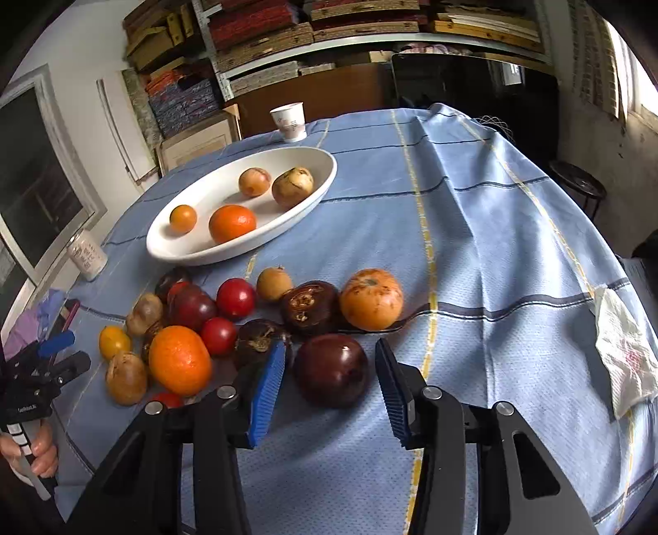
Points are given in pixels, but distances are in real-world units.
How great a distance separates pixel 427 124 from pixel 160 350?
542mm

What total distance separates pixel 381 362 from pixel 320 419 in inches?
1.98

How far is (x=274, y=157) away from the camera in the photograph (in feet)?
1.181

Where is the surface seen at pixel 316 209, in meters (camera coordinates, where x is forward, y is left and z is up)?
(0.272, 0.016, 0.078)

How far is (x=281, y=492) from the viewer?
0.313ft

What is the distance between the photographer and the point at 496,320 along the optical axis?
0.138m

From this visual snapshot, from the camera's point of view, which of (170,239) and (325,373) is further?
(170,239)

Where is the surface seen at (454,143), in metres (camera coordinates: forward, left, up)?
(0.342, -0.206, 0.230)

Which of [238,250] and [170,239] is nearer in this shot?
[238,250]

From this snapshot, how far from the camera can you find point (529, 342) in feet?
0.384

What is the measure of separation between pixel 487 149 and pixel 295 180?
288 mm

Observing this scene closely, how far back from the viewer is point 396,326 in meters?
0.151

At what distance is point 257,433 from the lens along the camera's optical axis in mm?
64

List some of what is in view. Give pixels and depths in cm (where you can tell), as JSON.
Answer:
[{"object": "big spotted orange fruit", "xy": [372, 298], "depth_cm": 14.1}, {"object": "crumpled tissue", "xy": [625, 358]}, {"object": "dark plum", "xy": [331, 370], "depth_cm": 11.4}]

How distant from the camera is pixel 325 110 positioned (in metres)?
1.109

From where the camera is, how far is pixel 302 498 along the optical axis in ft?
0.308

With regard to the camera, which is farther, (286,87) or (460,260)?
(286,87)

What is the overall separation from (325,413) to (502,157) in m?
0.367
